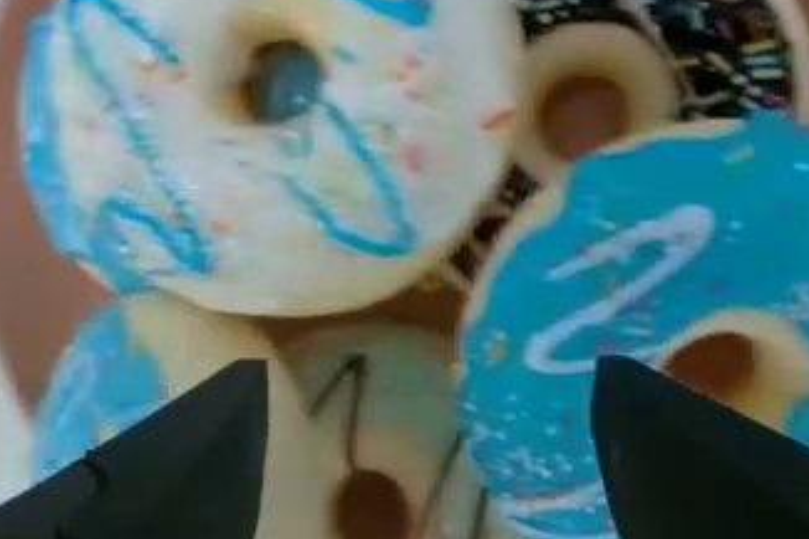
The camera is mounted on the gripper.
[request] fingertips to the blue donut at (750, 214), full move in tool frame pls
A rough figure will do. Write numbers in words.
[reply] Four centimetres right, two centimetres up, one centimetre forward
